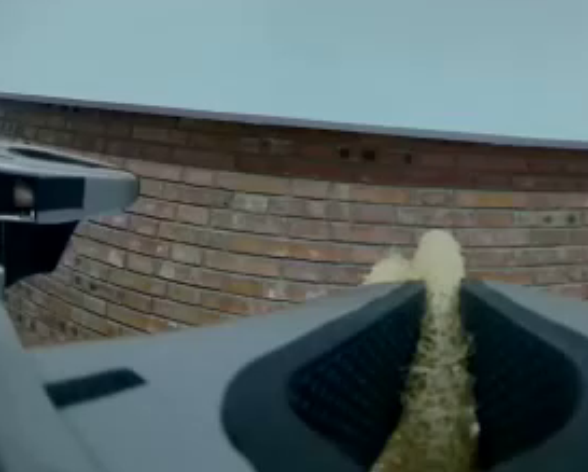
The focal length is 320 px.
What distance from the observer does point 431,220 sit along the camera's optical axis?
0.894 m

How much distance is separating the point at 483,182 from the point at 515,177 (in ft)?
0.356

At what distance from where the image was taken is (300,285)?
0.995 m

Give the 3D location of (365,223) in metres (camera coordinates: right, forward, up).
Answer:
(0.196, 0.944, 0.032)

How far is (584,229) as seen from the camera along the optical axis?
762 millimetres

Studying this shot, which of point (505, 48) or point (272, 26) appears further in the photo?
point (272, 26)

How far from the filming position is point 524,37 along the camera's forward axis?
26.01 inches

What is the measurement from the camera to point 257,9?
0.880 metres

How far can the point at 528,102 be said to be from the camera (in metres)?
0.675

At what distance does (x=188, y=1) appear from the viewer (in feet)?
3.104

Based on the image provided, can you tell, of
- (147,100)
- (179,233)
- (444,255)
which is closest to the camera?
(444,255)

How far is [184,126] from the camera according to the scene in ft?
3.578

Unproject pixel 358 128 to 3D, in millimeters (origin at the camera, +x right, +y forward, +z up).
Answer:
(158, 830, 277)

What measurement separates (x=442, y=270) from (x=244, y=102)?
0.875m

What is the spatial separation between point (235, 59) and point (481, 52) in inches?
28.39

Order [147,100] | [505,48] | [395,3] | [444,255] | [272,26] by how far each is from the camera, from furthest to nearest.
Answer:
[147,100] > [272,26] > [395,3] > [505,48] > [444,255]

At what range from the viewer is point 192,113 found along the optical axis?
95.6 cm

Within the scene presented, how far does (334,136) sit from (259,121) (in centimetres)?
22.3

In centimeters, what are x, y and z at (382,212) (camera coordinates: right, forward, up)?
(24.4, 93.0, 6.1)

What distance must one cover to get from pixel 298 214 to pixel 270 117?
284mm

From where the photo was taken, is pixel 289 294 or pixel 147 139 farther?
pixel 147 139

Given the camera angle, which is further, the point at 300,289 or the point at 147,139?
the point at 147,139

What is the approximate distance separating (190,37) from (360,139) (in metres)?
0.613
